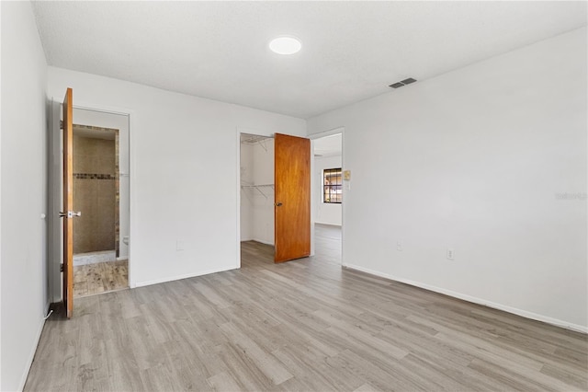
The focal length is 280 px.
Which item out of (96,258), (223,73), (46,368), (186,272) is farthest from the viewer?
(96,258)

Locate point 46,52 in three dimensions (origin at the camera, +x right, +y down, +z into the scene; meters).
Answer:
(-2.38, -1.38, 2.71)

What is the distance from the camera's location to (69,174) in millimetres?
2551

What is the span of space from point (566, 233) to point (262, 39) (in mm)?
3131

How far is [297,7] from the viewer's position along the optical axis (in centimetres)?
205

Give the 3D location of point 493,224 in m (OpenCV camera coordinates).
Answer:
(2.03, 0.28, 2.85)

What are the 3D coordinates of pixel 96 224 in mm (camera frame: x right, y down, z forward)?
(-3693, 525, 5270)

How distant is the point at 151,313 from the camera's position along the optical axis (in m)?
2.74

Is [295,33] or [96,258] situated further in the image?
[96,258]

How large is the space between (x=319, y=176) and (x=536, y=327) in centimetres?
877

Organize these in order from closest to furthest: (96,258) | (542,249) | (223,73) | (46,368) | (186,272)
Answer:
(46,368), (542,249), (223,73), (186,272), (96,258)

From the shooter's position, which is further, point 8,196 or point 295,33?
point 295,33

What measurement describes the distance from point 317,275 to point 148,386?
2.59 meters

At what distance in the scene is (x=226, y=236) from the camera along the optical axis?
426 cm

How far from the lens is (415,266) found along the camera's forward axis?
3.53 m

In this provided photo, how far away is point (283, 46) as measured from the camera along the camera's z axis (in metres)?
2.55

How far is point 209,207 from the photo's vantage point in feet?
13.4

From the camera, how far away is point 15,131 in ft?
5.30

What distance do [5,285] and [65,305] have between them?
177cm

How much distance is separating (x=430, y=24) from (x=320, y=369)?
2722 millimetres

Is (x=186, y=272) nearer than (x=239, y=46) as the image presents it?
No

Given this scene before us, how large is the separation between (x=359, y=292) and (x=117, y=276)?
10.9 ft

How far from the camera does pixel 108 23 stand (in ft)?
7.37
